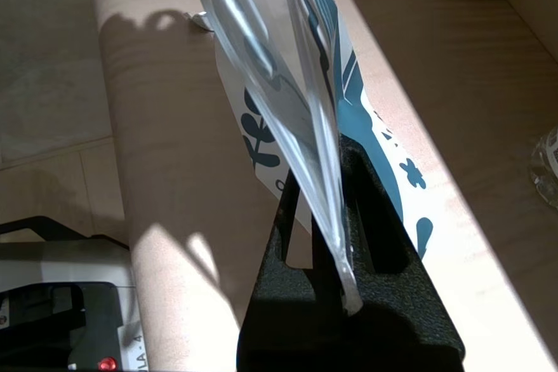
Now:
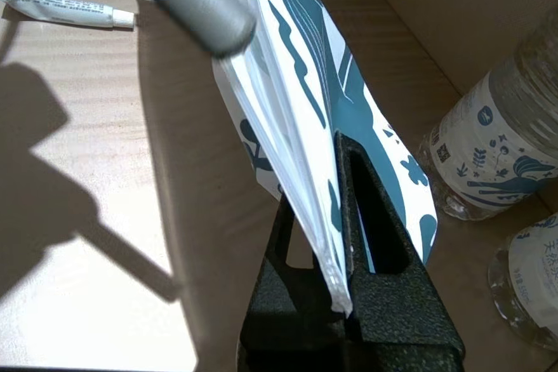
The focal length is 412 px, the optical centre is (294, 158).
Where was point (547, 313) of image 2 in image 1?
out of view
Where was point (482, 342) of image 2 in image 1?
out of view
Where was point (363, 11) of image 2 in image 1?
[484, 15]
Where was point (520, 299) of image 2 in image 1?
out of view
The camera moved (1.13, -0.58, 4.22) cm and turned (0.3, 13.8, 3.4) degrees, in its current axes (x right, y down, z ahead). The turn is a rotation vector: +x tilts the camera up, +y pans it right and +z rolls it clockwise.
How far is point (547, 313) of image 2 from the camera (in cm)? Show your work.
Same point in image 1: out of view, so can't triangulate
Estimated depth ≈ 20.9 cm
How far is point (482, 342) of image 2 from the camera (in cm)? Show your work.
Same point in image 1: out of view, so can't triangulate
Estimated depth ≈ 22.6 cm
